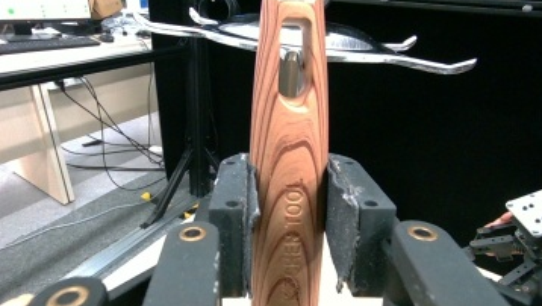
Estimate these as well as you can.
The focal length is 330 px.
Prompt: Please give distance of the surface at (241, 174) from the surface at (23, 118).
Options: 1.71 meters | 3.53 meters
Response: 1.71 meters

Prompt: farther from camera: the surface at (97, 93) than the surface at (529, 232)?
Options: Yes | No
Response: Yes

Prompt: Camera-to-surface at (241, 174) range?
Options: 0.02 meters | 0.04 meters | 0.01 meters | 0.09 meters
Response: 0.09 meters

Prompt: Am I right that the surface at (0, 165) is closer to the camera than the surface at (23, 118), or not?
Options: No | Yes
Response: No

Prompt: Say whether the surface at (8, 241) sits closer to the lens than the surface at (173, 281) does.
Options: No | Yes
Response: No

